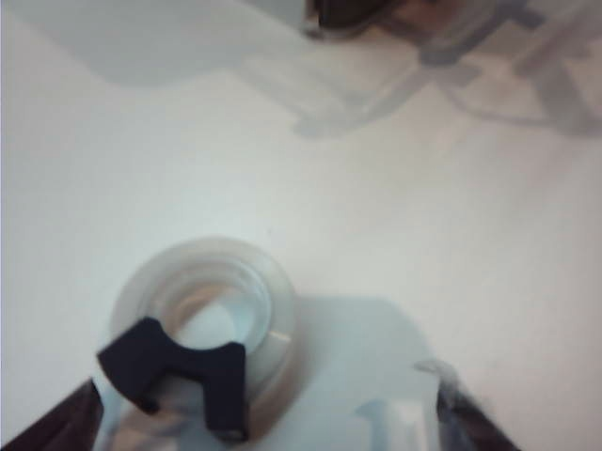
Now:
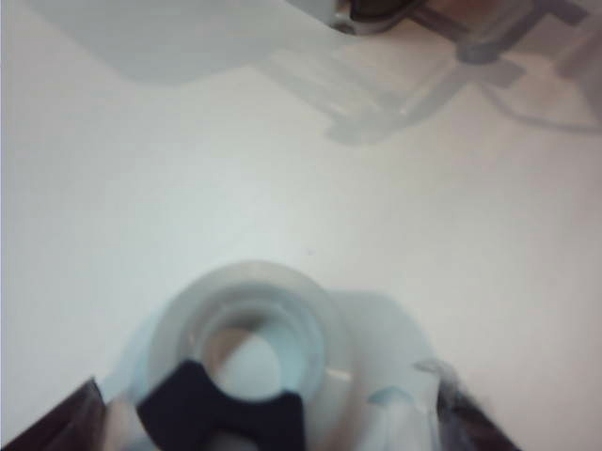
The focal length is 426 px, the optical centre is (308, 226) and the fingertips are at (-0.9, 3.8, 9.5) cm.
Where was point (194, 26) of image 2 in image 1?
[175, 33]
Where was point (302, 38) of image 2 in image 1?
[275, 44]
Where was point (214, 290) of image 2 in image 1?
[175, 260]
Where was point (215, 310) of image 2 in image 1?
[177, 279]
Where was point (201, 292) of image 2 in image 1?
[163, 262]
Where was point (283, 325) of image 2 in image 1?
[239, 292]
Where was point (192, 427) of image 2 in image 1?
[146, 372]
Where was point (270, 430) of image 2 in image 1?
[214, 374]
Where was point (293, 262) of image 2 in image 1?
[252, 239]
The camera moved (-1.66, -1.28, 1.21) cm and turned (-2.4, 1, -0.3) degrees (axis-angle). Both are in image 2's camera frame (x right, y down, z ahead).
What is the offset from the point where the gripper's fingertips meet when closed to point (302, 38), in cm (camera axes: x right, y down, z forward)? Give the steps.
Same point in image 1: (275, 44)
Lens distortion: small
Without the rotation = (275, 44) rotated by (2.4, -1, 0.3) degrees = (268, 22)
Shift in x = 268 − 302 = -34 px
Pixels from centre = 268 − 308 = -40 px
Depth = (focal length × move right − pixels from centre × move ahead) / shift = (426 × (-1.66) − (-40) × 1.21) / (-34) = (-707.16 − (-48.4)) / (-34) = -658.76 / (-34) = 19.4 cm
Right of the camera = (x − centre x) × depth / focal length = (302 − 308) × 19.4 / 426 = -0.3 cm
Down from the camera = (y − centre y) × depth / focal length = (38 − 226) × 19.4 / 426 = -8.6 cm
Offset = (right, down, depth) − fingertips = (-0.3, -8.6, 19.4) − (-0.9, 3.8, 9.5) = (0.6, -12.4, 9.9) cm
Would the fingertips close on that exact spot? no
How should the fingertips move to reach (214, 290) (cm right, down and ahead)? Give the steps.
Same point in image 1: (175, 260)
Lens distortion: small
Without the rotation = (175, 260) rotated by (2.4, -1, 0.3) degrees = (167, 242)
Shift in y = 242 − 290 = -48 px
Pixels from centre = 242 − 226 = 16 px
Depth = (focal length × move down − pixels from centre × move ahead) / shift = (426 × (-1.28) − 16 × 1.21) / (-48) = (-545.28 − 19.36) / (-48) = -564.64 / (-48) = 11.8 cm
Right of the camera = (x − centre x) × depth / focal length = (214 − 308) × 11.8 / 426 = -2.6 cm
Down from the camera = (y − centre y) × depth / focal length = (290 − 226) × 11.8 / 426 = 1.8 cm
Offset = (right, down, depth) − fingertips = (-2.6, 1.8, 11.8) − (-0.9, 3.8, 9.5) = (-1.7, -2.0, 2.3) cm
Would the fingertips close on that exact spot? no
